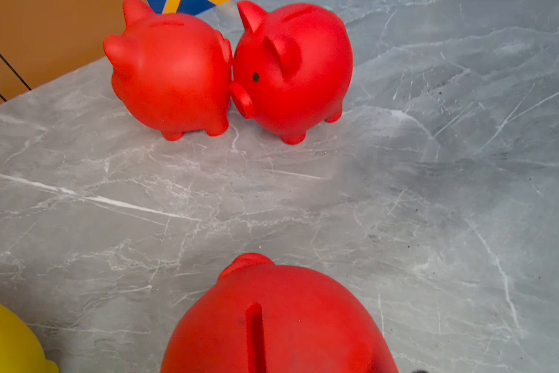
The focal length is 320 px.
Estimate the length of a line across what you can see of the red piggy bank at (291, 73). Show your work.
Real span ≈ 10.6 cm
Endpoints: (233, 68), (350, 78)
Span in pixels = √((350 - 233)² + (78 - 68)²) = 117 px
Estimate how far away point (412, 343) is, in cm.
22.8
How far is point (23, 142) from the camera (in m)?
0.385
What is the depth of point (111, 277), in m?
0.282
